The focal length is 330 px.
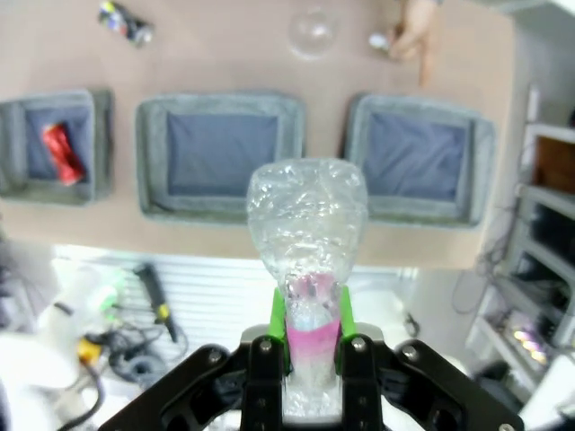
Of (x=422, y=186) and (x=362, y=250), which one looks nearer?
(x=422, y=186)

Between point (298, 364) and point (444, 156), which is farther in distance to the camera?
point (444, 156)

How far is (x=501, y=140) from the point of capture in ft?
1.956

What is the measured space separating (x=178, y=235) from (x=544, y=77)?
2.048 m

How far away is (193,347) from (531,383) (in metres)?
1.580

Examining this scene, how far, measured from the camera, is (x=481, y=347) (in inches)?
72.19

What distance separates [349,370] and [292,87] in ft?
1.796

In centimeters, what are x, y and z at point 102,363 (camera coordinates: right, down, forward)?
(-64.4, 48.9, 96.4)

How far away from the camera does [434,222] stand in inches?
23.51

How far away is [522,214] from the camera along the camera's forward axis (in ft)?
4.951

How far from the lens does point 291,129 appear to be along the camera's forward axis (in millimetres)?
566

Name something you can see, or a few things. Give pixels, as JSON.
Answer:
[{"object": "clear plastic bottle", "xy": [307, 221]}]

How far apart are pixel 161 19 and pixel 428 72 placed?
18.78 inches

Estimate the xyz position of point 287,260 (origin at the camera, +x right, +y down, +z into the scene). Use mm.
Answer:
(0, 13, 120)

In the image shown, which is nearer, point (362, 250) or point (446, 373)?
point (446, 373)

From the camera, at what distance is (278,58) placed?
0.540m

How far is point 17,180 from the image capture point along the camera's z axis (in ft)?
1.876

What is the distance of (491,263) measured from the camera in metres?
1.718
